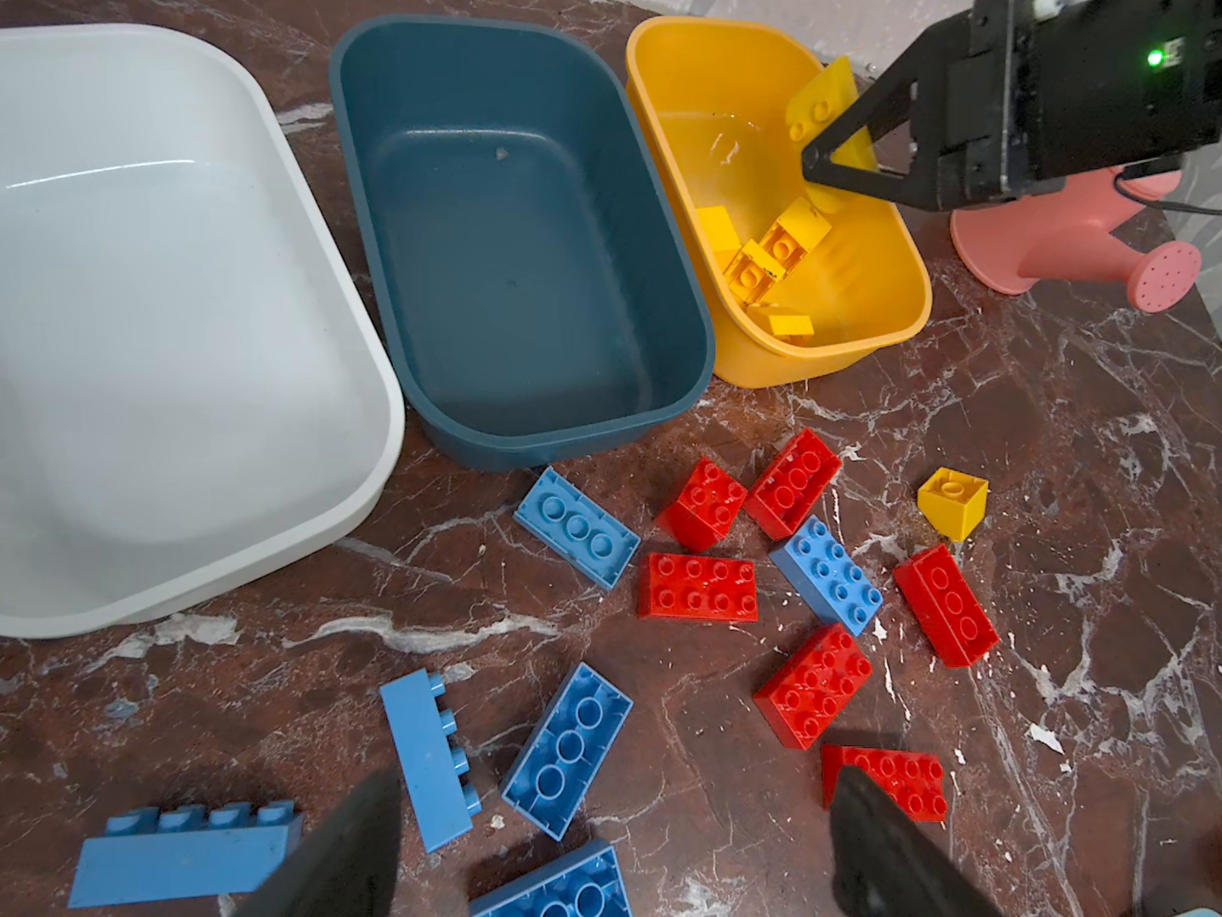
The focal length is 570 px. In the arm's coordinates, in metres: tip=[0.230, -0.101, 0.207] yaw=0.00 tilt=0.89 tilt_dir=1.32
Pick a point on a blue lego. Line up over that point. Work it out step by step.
Blue lego: pixel (184, 852)
Where the gripper would land: (483, 757)
Offset right in the picture ≈ -0.105 m
Offset up in the picture ≈ -0.026 m
Picture right, in the arm's axes = (cos(yaw), sin(yaw)) = (cos(0.00), sin(0.00)) = (1.000, 0.000)
Picture up, in the arm's axes = (-sin(yaw), cos(yaw)) = (0.000, 1.000)
Move = offset right × picture right + offset up × picture up = -0.105 × (1.000, 0.000) + (-0.026) × (0.000, 1.000) = (-0.105, -0.026) m
Target = tip + move = (0.230, -0.101) + (-0.105, -0.026) = (0.125, -0.127) m
Distance to move = √((-0.105)² + (-0.026)²) = 0.108 m
Lined up to begin with (within 0.02 m)? 0.108 ≥ 0.02, so no
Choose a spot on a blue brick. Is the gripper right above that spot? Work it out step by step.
Blue brick: pixel (553, 771)
Where the gripper would land: (483, 757)
Offset right in the picture ≈ 0.030 m
Offset up in the picture ≈ -0.005 m
Picture right, in the arm's axes = (cos(yaw), sin(yaw)) = (cos(0.00), sin(0.00)) = (1.000, 0.000)
Picture up, in the arm's axes = (-sin(yaw), cos(yaw)) = (0.000, 1.000)
Move = offset right × picture right + offset up × picture up = 0.030 × (1.000, 0.000) + (-0.005) × (0.000, 1.000) = (0.030, -0.005) m
Target = tip + move = (0.230, -0.101) + (0.030, -0.005) = (0.260, -0.106) m
Distance to move = √(0.030² + (-0.005)²) = 0.030 m
Lined up (within 0.02 m)? 0.030 ≥ 0.02, so no
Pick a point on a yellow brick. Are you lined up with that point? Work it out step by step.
Yellow brick: pixel (955, 494)
Where the gripper would land: (483, 757)
Offset right in the picture ≈ 0.299 m
Offset up in the picture ≈ 0.147 m
Picture right, in the arm's axes = (cos(yaw), sin(yaw)) = (cos(0.00), sin(0.00)) = (1.000, 0.000)
Picture up, in the arm's axes = (-sin(yaw), cos(yaw)) = (0.000, 1.000)
Move = offset right × picture right + offset up × picture up = 0.299 × (1.000, 0.000) + 0.147 × (0.000, 1.000) = (0.299, 0.147) m
Target = tip + move = (0.230, -0.101) + (0.299, 0.147) = (0.529, 0.046) m
Distance to move = √(0.299² + 0.147²) = 0.333 m
Lined up (within 0.02 m)? 0.333 ≥ 0.02, so no
